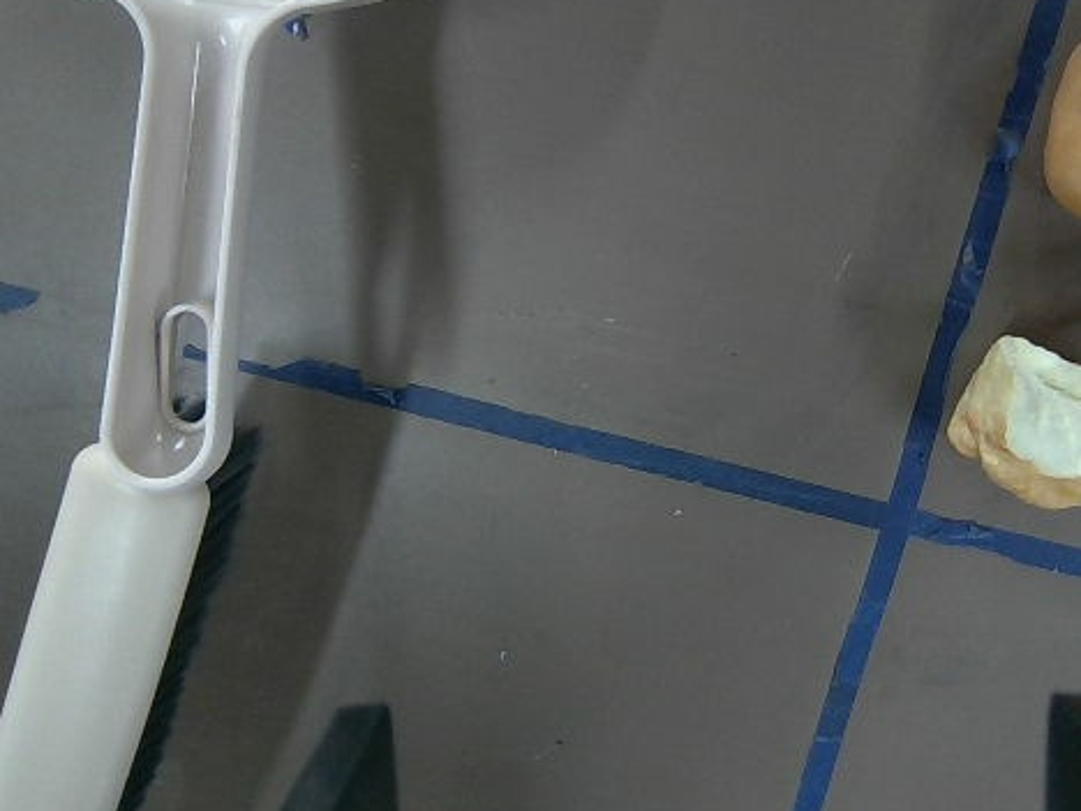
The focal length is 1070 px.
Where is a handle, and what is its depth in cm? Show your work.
Position in the image: (123, 546)
Edges: (17, 662), (148, 700)
Size in pixels = √((148 - 17)² + (700 - 662)²) = 136 px
Real size ≈ 4.0 cm
Depth = focal length · real size / size in pixels = 1070 · 4.0 / 136 = 31.5 cm
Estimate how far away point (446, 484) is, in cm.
36.8
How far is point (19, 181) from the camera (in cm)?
35.3
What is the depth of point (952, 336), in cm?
35.9
